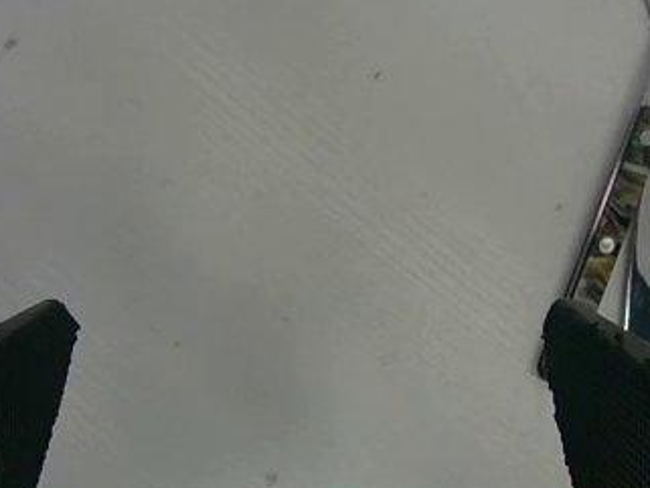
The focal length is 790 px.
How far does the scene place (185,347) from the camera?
0.976 ft

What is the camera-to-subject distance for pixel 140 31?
11.91 inches

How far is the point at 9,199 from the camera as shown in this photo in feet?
0.97

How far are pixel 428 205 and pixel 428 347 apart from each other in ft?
0.18

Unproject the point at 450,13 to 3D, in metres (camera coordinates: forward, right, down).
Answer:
(0.312, 0.050, -0.092)

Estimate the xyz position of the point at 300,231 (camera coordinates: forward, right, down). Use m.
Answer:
(0.303, -0.009, -0.005)

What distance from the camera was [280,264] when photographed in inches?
11.89

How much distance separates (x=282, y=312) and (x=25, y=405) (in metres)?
0.17

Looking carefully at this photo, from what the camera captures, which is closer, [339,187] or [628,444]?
[628,444]

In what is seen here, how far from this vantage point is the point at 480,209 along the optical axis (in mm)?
309

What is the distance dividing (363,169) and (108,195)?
97 mm

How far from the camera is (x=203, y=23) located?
0.30m

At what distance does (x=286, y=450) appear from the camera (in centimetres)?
29.9

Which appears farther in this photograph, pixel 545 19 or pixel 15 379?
pixel 545 19

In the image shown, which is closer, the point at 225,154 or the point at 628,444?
the point at 628,444

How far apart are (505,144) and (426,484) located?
13.6 centimetres

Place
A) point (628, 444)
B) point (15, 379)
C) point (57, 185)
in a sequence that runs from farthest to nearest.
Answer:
1. point (57, 185)
2. point (15, 379)
3. point (628, 444)

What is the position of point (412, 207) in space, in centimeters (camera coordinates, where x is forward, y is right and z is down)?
(30.7, 3.4, -1.4)

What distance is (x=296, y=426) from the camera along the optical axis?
0.982 ft

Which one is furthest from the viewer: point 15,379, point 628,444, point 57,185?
point 57,185

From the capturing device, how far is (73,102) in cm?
29.9

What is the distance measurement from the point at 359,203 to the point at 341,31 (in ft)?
0.22

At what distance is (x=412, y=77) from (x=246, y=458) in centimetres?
16.0
